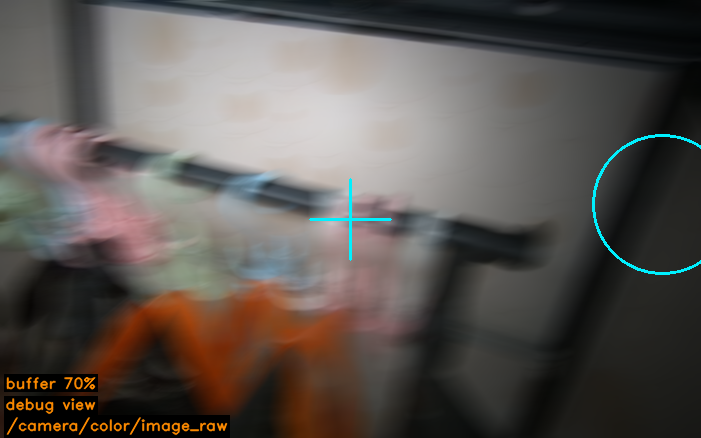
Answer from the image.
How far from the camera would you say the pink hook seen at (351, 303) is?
19.2cm.

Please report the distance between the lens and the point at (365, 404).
65.4cm.

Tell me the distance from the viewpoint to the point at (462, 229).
16.3cm.

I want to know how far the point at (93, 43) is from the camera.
60.2cm.

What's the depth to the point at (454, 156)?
48.7cm.

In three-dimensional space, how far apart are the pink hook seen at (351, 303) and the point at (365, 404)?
61.5cm.

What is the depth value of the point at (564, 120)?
43.9cm.

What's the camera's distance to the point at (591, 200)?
45.5cm.

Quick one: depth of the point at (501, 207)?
48.8cm.

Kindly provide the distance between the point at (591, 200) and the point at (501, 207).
15.2cm.

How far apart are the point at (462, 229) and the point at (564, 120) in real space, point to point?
44.9cm.

